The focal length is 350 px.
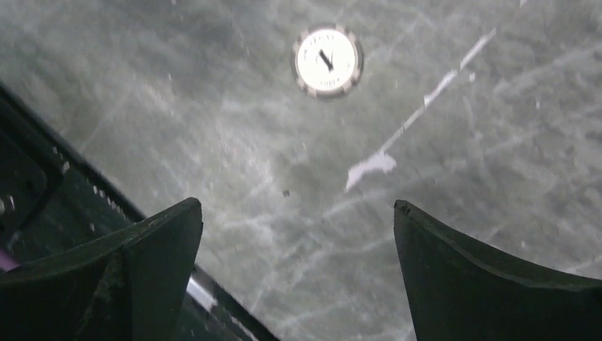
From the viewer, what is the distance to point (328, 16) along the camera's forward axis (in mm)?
188

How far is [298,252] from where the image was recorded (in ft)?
0.702

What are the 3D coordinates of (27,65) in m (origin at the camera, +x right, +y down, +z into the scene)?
(-0.180, -0.069, 0.229)

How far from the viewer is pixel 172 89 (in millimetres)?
213

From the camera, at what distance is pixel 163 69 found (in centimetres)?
21.2

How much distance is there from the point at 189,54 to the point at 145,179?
84 millimetres

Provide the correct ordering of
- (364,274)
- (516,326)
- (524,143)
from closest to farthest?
1. (516,326)
2. (524,143)
3. (364,274)

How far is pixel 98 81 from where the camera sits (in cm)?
22.1

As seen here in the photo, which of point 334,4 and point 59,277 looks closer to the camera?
point 59,277

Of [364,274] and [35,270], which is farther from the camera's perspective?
[364,274]

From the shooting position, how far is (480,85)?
0.589ft

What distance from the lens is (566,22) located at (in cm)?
16.7

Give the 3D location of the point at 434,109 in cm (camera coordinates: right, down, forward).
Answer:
(7.3, -3.3, 18.6)

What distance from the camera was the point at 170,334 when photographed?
12.0cm

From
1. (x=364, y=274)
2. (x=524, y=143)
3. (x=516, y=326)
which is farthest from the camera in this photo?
(x=364, y=274)

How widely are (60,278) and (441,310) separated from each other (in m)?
0.090

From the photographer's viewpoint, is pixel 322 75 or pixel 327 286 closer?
pixel 322 75

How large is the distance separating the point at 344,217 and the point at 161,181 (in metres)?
0.119

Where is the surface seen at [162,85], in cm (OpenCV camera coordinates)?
(-8.5, -5.2, 21.3)

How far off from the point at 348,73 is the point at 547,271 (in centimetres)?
13.9

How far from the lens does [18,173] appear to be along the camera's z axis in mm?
232

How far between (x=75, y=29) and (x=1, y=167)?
0.345 feet

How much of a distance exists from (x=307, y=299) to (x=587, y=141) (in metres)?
0.179
